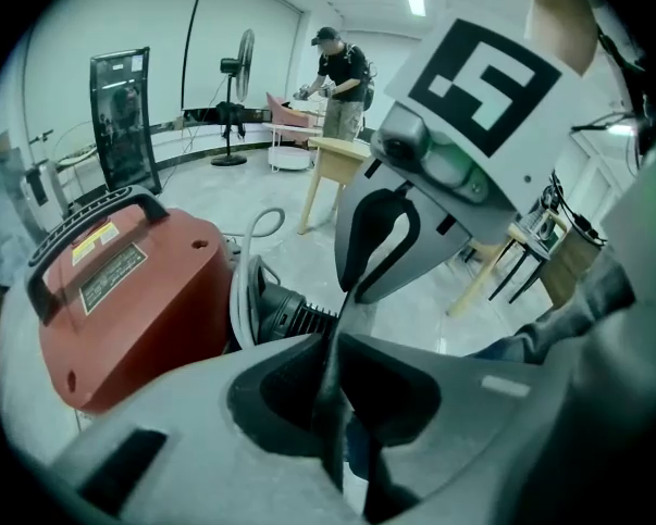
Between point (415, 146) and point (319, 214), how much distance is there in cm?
101.8

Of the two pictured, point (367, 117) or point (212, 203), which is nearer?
point (212, 203)

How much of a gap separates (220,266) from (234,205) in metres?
1.057

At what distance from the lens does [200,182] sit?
110.1cm

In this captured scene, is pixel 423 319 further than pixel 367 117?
No

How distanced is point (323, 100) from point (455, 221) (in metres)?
4.051

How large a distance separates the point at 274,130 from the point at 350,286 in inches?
66.20

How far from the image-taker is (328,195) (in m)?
1.302

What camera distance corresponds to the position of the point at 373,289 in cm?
13.7

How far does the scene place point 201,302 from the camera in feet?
0.276

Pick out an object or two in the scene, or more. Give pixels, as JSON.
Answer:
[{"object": "red vacuum", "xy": [146, 327]}, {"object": "yellowish sticker", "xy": [95, 245]}, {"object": "dark sticker", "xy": [113, 282]}]

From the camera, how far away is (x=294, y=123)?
186.5 cm

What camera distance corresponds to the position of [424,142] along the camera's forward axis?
71 millimetres

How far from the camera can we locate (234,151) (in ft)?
6.248

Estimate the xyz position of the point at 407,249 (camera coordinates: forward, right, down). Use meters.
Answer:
(0.113, 0.059, -0.009)

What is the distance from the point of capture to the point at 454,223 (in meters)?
0.091

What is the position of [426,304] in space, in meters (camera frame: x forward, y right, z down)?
(0.713, 0.477, 0.210)

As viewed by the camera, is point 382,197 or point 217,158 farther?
point 217,158
